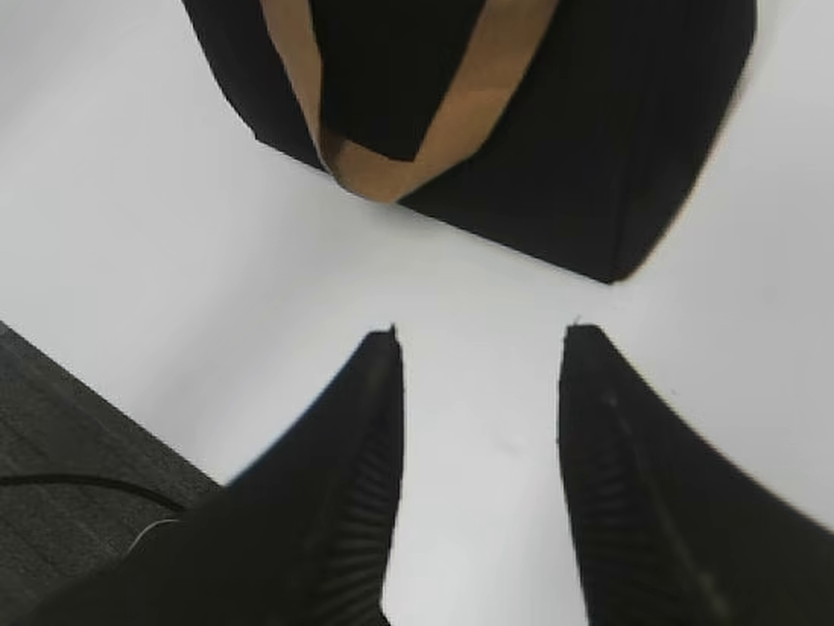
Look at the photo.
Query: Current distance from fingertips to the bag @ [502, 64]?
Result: The gap from the gripper tips to the bag @ [502, 64] is around 199mm.
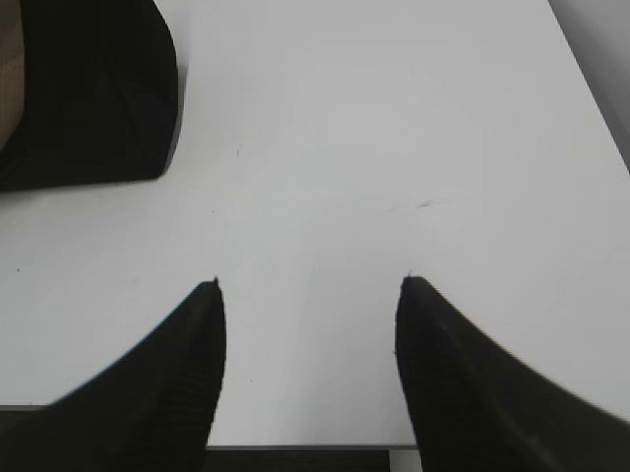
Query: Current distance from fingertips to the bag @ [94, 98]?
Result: The gap from the gripper tips to the bag @ [94, 98] is around 296mm.
